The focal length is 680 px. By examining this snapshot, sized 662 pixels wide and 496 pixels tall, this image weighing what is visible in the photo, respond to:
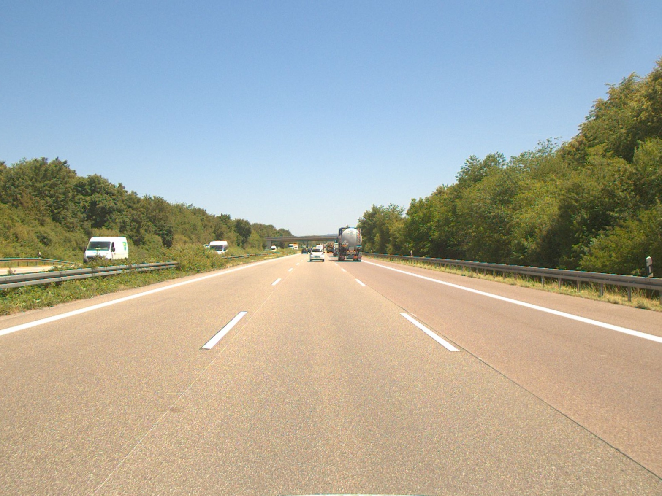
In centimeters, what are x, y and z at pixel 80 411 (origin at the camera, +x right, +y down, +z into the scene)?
(-236, 146, 640)

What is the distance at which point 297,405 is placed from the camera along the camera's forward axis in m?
6.60

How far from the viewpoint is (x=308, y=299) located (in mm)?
20104

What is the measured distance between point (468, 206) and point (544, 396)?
187 feet

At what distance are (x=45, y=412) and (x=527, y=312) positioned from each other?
1271 cm

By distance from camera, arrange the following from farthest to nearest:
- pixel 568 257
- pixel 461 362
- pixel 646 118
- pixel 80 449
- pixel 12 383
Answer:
pixel 646 118 → pixel 568 257 → pixel 461 362 → pixel 12 383 → pixel 80 449

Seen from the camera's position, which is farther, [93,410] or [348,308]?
[348,308]

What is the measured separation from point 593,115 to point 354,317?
145 feet

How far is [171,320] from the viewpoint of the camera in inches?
563

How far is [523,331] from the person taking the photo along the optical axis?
12.8 metres

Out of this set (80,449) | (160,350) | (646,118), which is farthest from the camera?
(646,118)

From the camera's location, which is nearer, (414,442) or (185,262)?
(414,442)

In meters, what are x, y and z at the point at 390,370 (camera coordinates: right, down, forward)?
(0.75, 1.47, 8.60)

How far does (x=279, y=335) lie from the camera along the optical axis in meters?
12.0

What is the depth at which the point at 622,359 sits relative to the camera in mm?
9597

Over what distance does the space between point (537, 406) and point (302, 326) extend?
7.16 metres

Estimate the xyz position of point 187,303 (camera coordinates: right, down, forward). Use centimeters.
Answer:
(-392, 144, 1856)

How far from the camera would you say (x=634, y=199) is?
35.3 meters

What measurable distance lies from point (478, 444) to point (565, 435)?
0.81 meters

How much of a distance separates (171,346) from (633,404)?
6501mm

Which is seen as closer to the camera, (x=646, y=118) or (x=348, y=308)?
(x=348, y=308)

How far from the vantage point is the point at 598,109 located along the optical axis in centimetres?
5253

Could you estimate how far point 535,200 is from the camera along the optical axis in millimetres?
47939
